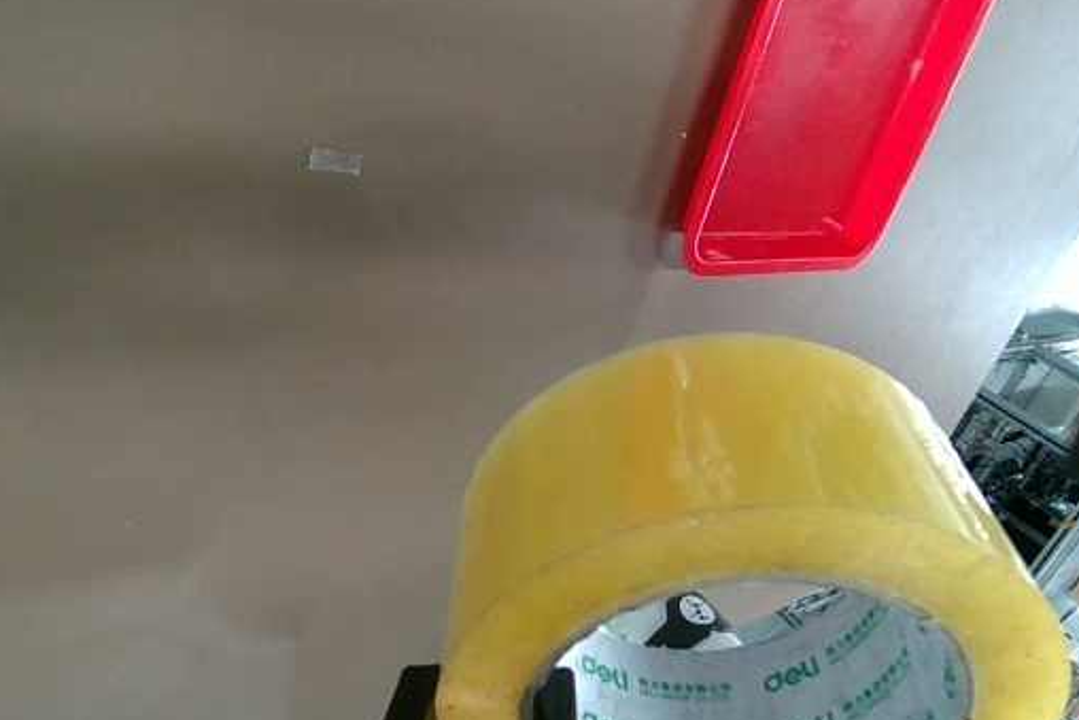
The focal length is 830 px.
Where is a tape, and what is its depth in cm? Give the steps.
Position in the image: (699, 461)
Opposite edges: (455, 577), (1047, 605)
Size in pixels = sqrt((1047 - 455)^2 + (605 - 577)^2) = 593 px
Actual size: about 9.5 cm
Depth = focal length * actual size / size in pixels = 830 * 9.5 / 593 = 13.3 cm
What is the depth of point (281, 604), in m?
0.669
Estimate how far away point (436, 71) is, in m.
0.487
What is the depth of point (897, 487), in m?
0.122
